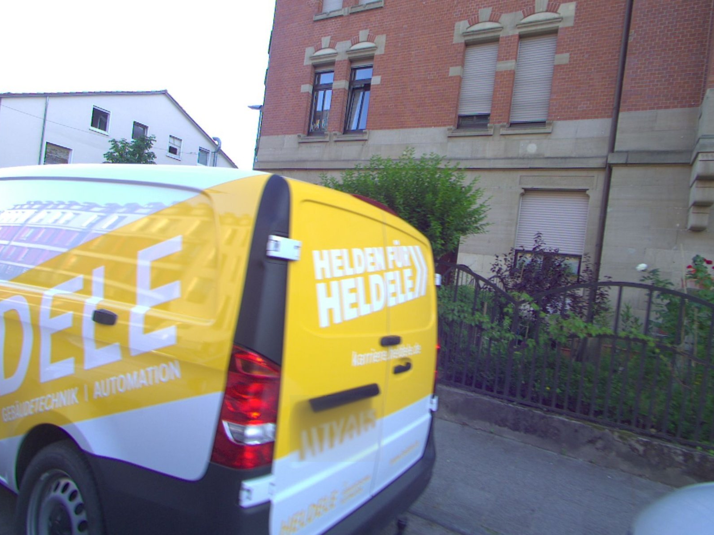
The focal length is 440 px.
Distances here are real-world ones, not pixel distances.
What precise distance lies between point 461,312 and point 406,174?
1655 mm

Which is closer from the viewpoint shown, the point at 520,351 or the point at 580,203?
the point at 520,351

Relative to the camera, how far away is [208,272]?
1.64 meters

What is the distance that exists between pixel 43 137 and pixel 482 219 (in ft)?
93.9

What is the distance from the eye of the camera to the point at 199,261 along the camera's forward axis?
166 centimetres

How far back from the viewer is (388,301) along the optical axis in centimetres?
210

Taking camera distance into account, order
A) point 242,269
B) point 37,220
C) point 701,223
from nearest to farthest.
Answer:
point 242,269 < point 37,220 < point 701,223

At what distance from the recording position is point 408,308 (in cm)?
233

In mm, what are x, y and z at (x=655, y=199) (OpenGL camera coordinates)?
(5988, 1313, -8712)

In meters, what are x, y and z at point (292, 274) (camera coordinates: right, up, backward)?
(-0.20, -0.02, -1.39)

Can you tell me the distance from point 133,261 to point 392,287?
1133mm

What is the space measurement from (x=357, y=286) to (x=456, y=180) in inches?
143

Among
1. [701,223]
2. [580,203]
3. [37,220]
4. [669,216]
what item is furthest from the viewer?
[580,203]

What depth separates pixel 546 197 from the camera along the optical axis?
33.6 ft

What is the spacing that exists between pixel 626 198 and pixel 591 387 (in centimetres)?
635

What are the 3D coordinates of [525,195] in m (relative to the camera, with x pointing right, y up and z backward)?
(4.02, 1.66, -10.49)

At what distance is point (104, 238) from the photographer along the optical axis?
1955mm

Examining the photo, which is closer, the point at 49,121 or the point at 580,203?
the point at 580,203

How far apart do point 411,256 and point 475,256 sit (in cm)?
873

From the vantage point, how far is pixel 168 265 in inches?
59.3

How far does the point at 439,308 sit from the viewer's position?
2669mm

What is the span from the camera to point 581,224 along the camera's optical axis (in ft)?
32.3

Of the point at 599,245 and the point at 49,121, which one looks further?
the point at 49,121
